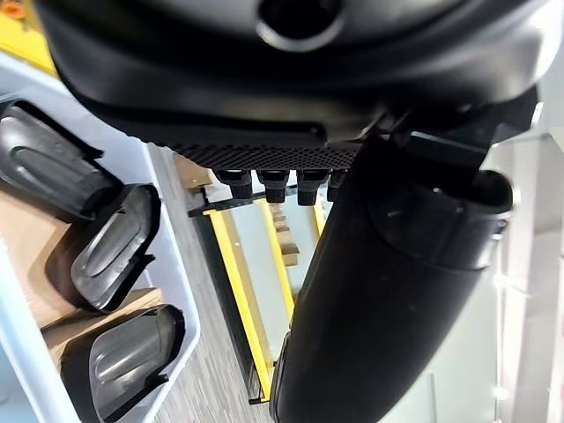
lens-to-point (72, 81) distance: 5 centimeters.
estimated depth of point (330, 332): 7 centimeters.
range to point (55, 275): 37 centimeters.
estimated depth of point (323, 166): 10 centimeters.
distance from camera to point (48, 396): 26 centimeters.
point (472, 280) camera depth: 6 centimeters.
